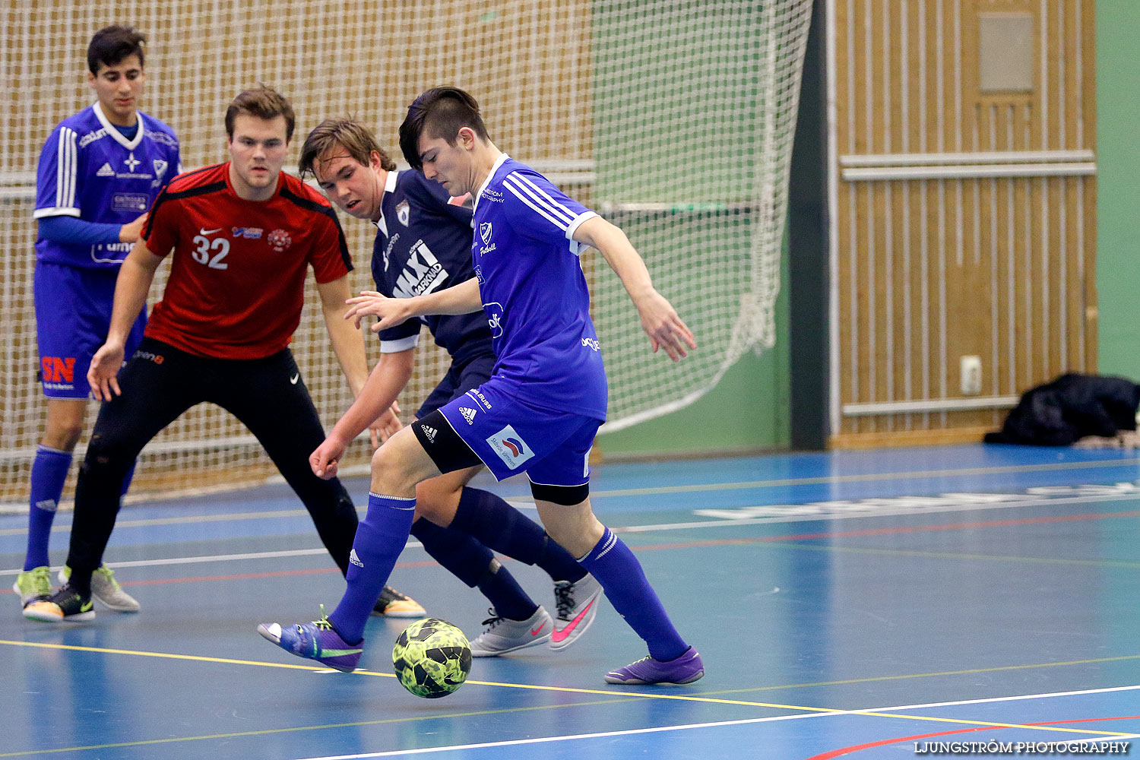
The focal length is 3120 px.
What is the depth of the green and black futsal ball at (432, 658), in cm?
839.1
